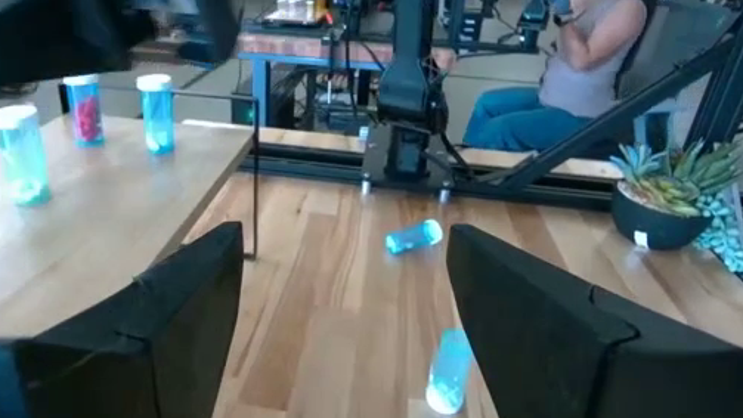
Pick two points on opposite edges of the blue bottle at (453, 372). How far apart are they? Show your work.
True span ≈ 2.5 cm
Opposite edges: (431, 368), (467, 375)
Span in the image = √((467 − 431)² + (375 − 368)²) = 37 px
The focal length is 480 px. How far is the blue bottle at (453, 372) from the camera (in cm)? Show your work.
Distance = focal length × true span / span in the image = 480 × 2.5 / 37 = 32.4 cm
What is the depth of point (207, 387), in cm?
7.9
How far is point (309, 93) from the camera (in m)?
2.89
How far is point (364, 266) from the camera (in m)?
0.51
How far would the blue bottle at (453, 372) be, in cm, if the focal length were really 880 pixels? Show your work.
Distance = focal length × true span / span in the image = 880 × 2.5 / 37 = 59.5 cm
